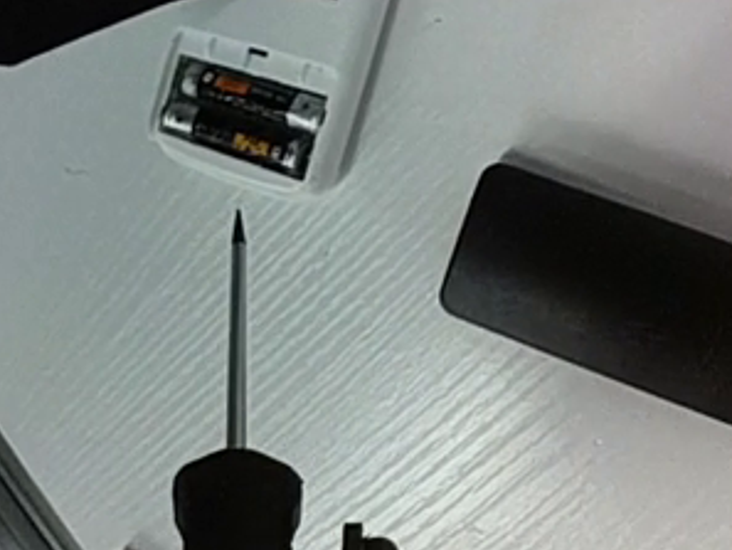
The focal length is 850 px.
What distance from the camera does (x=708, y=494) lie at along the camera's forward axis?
19.5 centimetres

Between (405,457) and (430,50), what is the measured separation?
0.105m

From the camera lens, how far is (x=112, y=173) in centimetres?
24.3

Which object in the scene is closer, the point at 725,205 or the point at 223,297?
the point at 725,205

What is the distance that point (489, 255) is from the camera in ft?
0.642

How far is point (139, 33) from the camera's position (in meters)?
0.237

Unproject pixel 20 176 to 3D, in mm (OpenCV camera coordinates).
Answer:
(-110, -30, 255)

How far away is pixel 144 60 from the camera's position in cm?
23.7

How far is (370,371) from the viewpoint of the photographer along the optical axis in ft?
0.726

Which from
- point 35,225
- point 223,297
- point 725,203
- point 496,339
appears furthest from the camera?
point 35,225

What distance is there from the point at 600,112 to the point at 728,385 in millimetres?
71

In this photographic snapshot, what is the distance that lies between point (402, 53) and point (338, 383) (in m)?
0.088

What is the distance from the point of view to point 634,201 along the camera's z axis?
0.645 feet

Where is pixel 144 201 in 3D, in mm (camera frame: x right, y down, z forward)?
(-64, -21, 240)

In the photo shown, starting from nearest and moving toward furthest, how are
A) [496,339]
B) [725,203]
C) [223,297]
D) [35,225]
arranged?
[725,203]
[496,339]
[223,297]
[35,225]

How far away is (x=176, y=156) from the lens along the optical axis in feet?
0.722

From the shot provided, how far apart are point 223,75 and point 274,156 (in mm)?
26

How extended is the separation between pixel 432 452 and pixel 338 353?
0.036m

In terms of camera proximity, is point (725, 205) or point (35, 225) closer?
point (725, 205)

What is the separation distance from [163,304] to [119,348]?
0.022 metres

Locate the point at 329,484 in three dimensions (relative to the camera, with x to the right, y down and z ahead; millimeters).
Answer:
(-9, 57, 227)

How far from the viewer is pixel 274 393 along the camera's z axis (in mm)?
231

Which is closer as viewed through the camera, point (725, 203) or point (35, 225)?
point (725, 203)
